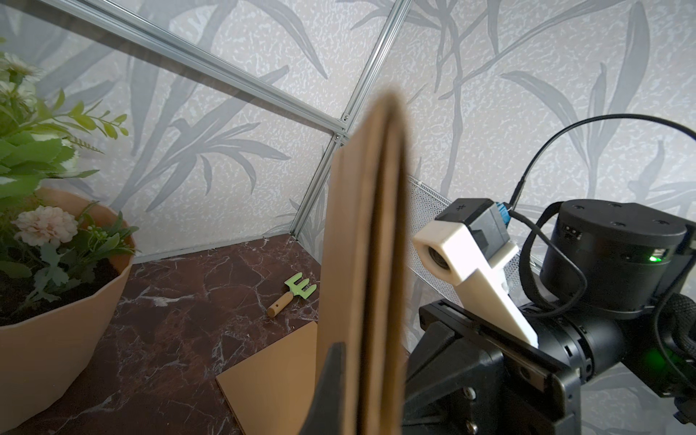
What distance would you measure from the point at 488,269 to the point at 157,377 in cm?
46.0

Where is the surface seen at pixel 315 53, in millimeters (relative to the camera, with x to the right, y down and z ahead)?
(-74, -367, 587)

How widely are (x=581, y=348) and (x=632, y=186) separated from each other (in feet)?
1.879

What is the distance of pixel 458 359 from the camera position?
0.485ft

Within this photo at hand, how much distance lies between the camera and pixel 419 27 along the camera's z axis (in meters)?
0.689

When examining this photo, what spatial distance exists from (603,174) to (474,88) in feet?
1.107

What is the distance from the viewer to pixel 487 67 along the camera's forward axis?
0.618 metres

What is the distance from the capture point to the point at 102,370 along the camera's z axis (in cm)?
33.1

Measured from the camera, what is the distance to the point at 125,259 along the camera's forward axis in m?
0.282

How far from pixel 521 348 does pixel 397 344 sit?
120mm

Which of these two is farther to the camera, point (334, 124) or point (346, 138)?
point (346, 138)

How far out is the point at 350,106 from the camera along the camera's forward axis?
779 millimetres

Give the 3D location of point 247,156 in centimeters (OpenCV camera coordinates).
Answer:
(-24.4, -13.8, 60.2)

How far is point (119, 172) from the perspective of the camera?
1.366ft

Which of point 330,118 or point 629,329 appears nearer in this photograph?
point 629,329

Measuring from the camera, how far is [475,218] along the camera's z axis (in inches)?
5.57

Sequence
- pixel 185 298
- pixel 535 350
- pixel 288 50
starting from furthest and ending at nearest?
pixel 288 50, pixel 185 298, pixel 535 350

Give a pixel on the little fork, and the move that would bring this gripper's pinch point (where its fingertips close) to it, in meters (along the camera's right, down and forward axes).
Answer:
(289, 295), offset (-0.139, 0.130, 0.496)

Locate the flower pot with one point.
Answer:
[56,331]
